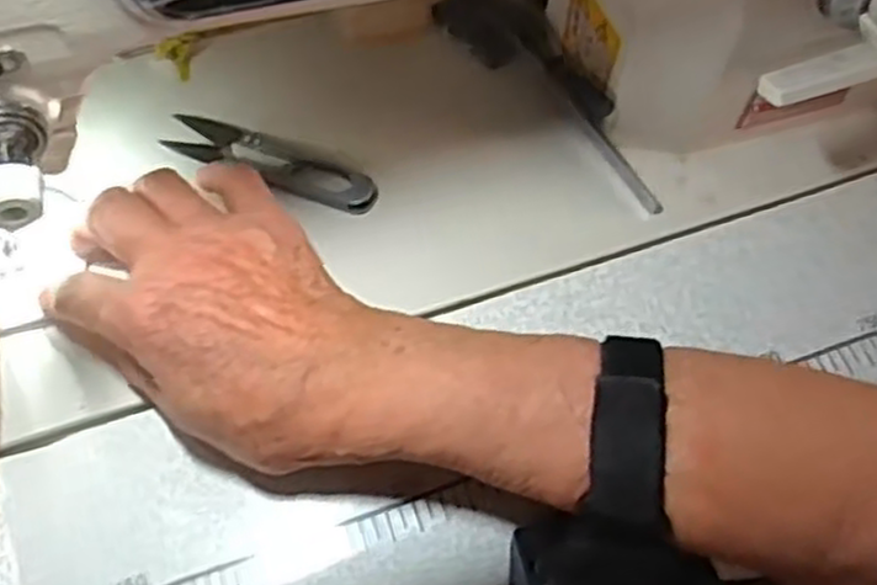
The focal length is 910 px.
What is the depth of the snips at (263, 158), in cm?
40.7
